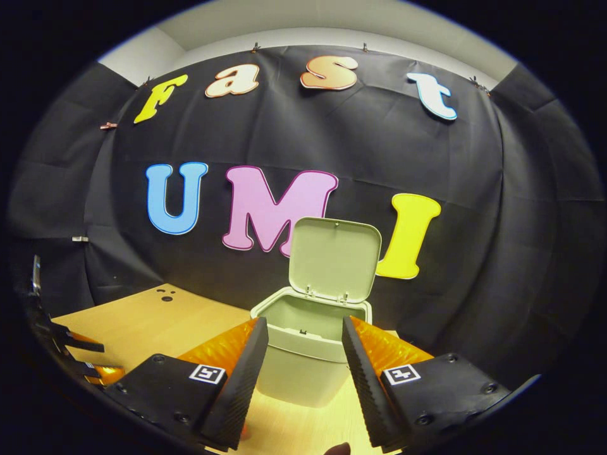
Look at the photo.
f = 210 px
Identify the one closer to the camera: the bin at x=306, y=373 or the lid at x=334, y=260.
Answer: the bin
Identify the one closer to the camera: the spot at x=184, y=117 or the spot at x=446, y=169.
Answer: the spot at x=446, y=169
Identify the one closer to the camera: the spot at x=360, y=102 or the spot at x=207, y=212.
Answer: the spot at x=360, y=102
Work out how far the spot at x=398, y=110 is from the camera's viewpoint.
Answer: approx. 50.4 cm
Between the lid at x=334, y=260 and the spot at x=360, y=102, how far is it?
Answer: approx. 56.5 cm
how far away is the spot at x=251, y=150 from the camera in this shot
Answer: approx. 59.4 cm
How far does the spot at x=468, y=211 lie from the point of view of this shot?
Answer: approx. 50.2 cm
